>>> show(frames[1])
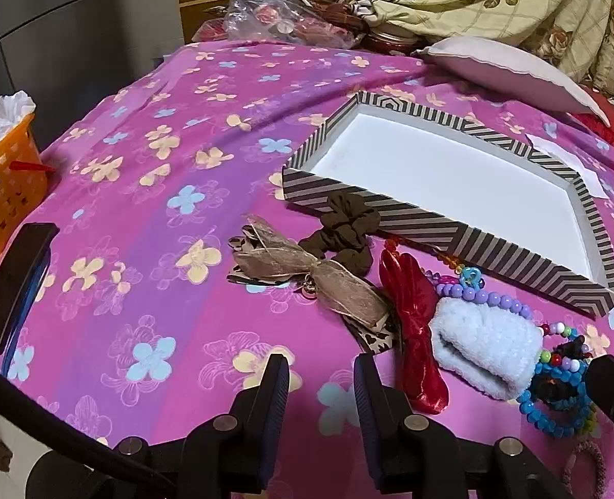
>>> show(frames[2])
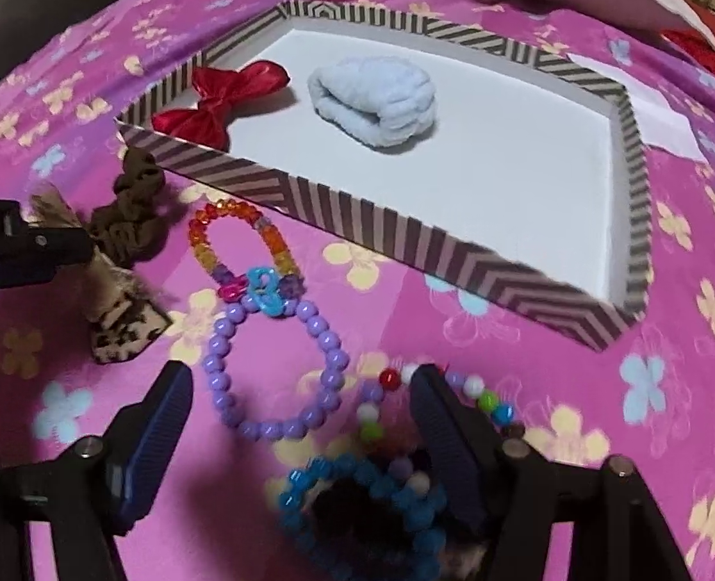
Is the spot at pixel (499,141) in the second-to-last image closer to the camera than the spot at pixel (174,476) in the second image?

No

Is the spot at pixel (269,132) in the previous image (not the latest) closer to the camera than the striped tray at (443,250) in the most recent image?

No

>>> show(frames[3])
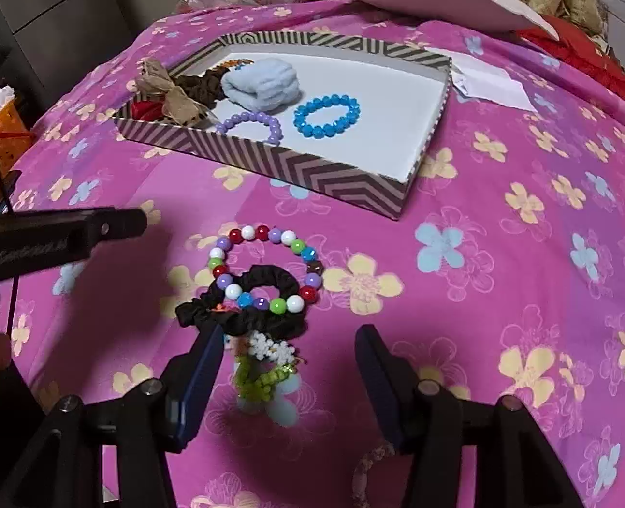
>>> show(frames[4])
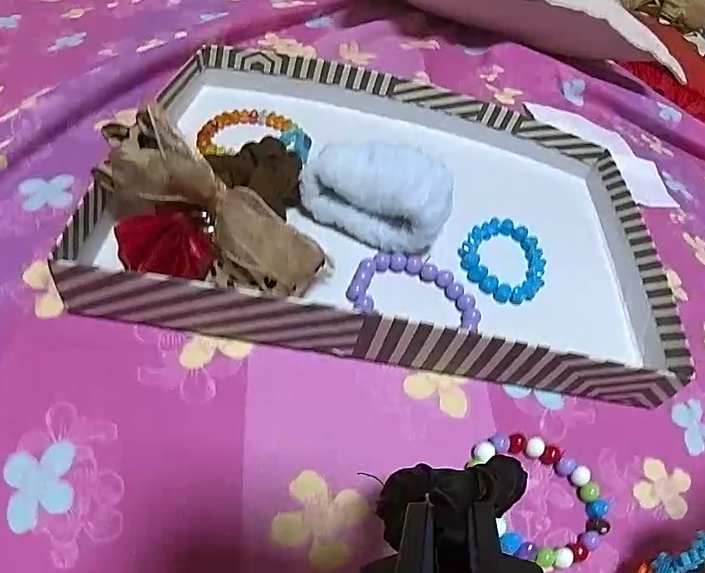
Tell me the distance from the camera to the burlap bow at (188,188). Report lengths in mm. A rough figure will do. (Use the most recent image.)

229 mm

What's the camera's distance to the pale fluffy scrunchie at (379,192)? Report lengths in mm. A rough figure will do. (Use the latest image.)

269 mm

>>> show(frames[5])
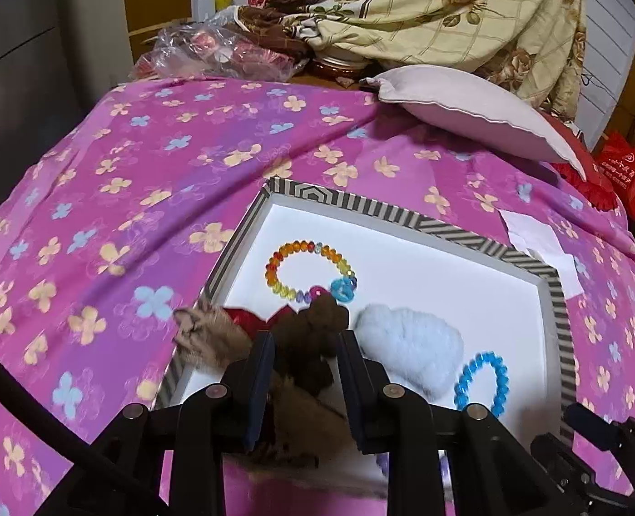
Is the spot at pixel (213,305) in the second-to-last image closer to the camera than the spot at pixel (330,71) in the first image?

Yes

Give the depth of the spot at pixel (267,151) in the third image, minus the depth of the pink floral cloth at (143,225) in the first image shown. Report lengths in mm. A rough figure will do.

-88 mm

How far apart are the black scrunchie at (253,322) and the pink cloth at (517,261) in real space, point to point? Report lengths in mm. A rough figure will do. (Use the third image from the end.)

175 mm

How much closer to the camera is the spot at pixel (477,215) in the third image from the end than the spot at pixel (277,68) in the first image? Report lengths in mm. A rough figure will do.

374 mm

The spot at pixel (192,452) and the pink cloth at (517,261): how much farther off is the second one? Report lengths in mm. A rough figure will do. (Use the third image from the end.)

40 mm

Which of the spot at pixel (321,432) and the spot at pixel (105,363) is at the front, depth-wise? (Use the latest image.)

The spot at pixel (321,432)

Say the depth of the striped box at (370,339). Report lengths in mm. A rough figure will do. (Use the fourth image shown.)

222 mm

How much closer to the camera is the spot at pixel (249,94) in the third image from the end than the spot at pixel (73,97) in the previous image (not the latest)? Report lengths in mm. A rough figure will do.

52 mm

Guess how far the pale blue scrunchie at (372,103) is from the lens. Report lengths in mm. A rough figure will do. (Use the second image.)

213 mm

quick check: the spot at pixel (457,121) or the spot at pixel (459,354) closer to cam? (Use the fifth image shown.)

The spot at pixel (459,354)

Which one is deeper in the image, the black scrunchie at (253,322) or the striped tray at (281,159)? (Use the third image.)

The striped tray

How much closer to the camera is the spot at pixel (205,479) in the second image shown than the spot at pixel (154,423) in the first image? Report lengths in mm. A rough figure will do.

23 mm

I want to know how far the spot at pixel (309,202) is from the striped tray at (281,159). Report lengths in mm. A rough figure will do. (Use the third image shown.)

36 mm

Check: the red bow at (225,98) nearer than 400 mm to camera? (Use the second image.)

Yes

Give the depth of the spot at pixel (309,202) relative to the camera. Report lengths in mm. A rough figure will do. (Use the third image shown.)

207 mm

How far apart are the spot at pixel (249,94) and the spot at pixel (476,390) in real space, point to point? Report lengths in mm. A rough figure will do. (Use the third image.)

308 mm

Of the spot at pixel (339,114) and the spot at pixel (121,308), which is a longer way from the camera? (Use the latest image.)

The spot at pixel (339,114)

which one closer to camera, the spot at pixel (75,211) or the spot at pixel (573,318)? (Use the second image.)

The spot at pixel (573,318)

